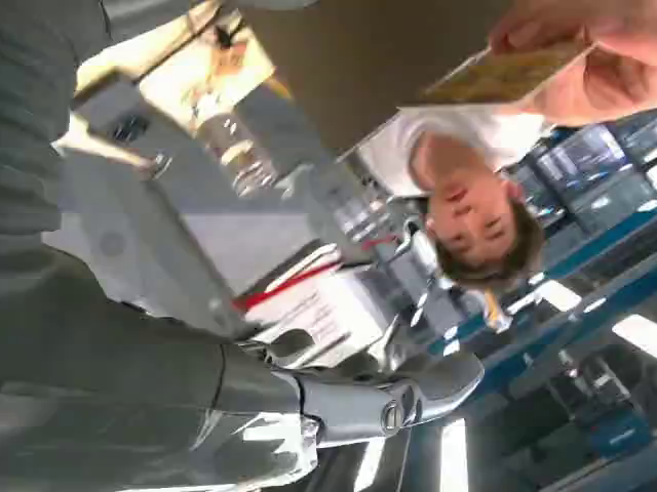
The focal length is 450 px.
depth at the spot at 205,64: 1.9 ft
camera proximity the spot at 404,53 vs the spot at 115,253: the spot at 404,53
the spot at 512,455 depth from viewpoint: 10.5 ft
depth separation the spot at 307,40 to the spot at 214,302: 3.8 ft
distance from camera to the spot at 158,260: 4.9 ft
